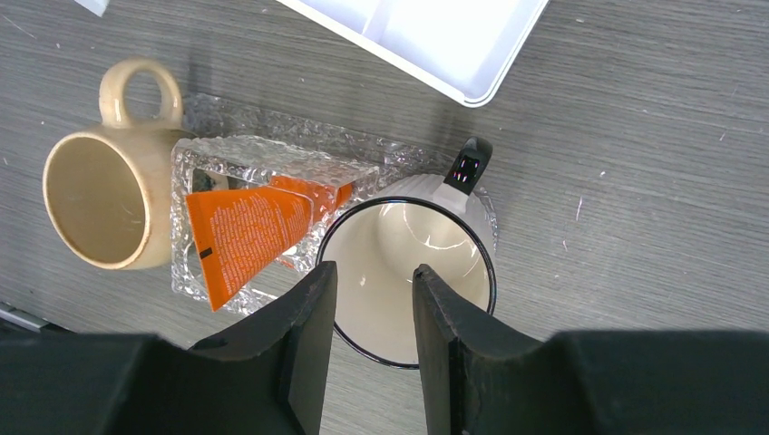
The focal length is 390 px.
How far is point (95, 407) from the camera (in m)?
0.030
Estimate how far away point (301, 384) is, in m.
0.081
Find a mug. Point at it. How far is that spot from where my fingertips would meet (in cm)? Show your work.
Where the fingertips would meet: at (371, 270), depth: about 14.9 cm
Mug: at (108, 163), depth: about 26.9 cm
Forward = object depth - fingertip depth = 26.9 - 14.9 = 12.0 cm
Right of the fingertips: about -18.5 cm
Down from the fingertips: about -5.9 cm
Straight-line distance = sqrt(forward^2 + right^2 + down^2) = sqrt(12.0^2 + (-18.5)^2 + (-5.9)^2) = 22.8 cm
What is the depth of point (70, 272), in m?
0.395
